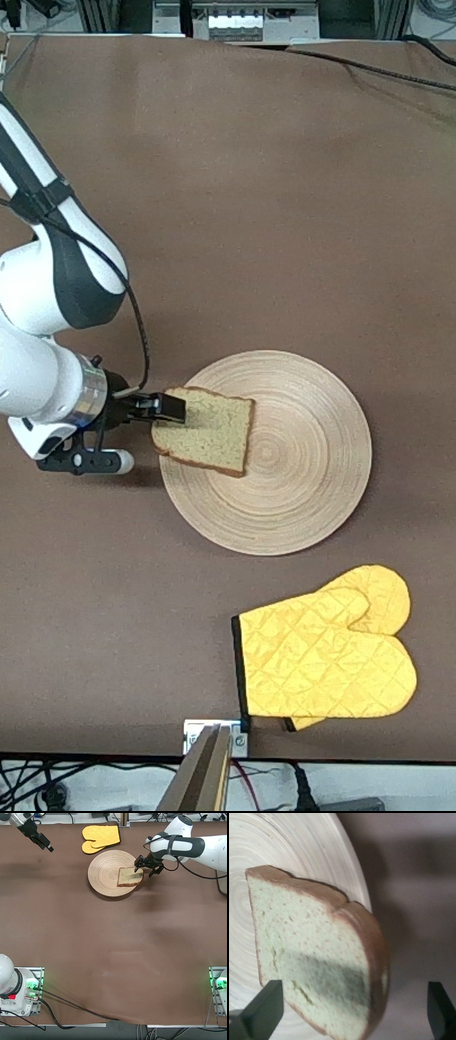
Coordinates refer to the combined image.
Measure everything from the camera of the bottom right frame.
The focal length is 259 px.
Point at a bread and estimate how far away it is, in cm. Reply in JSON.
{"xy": [313, 954], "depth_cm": 17.3}
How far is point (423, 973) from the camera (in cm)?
20.7
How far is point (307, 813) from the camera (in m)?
0.178
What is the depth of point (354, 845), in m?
0.201
